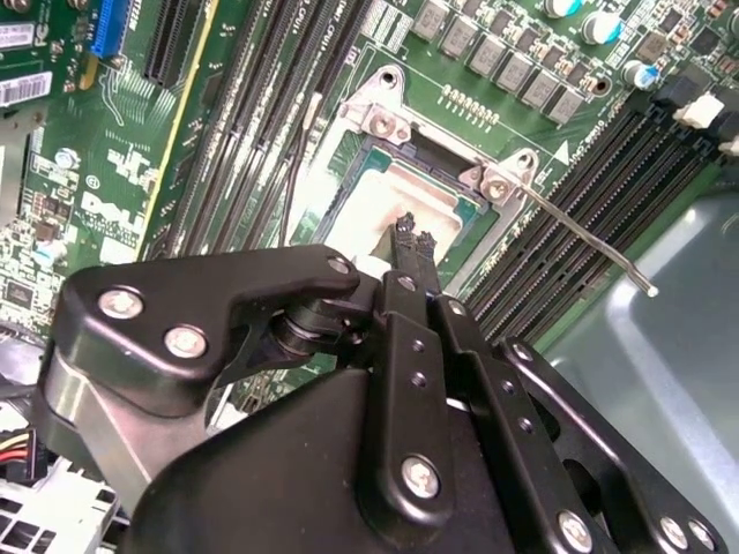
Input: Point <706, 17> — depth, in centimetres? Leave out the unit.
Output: 13.7
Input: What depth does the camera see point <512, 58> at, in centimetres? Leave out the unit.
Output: 14.0
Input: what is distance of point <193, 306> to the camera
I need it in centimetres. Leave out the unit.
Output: 7.8
